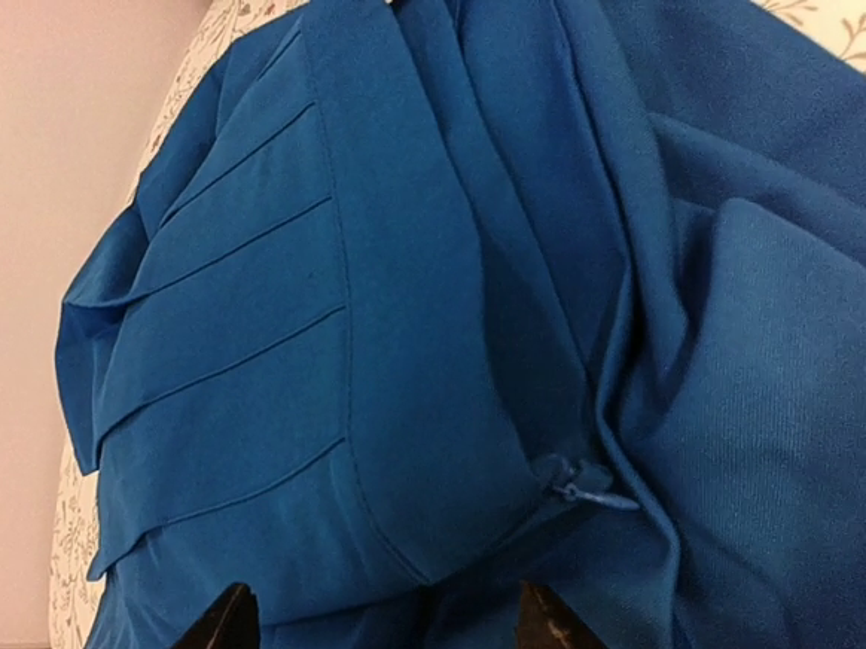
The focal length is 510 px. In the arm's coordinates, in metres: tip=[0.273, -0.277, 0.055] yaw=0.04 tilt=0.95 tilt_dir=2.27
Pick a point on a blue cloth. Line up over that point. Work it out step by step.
Blue cloth: pixel (451, 261)
Spot straight below the gripper: (485, 577)
Gap right in the image ≈ 0.003 m
Gap up in the image ≈ 0.081 m
Image right, in the arm's axes = (cos(yaw), sin(yaw)) = (cos(0.04), sin(0.04)) = (0.999, 0.040)
Image up, in the arm's axes = (-sin(yaw), cos(yaw)) = (-0.040, 0.999)
Move = gap right × image right + gap up × image up = 0.003 × (0.999, 0.040) + 0.081 × (-0.040, 0.999) = (0.000, 0.081) m
New position = tip + move = (0.273, -0.277) + (0.000, 0.081) = (0.273, -0.196) m
Distance to move = √(0.000² + 0.081²) = 0.081 m
Lined up before moving (within 0.02 m)? 0.081 ≥ 0.02, so no
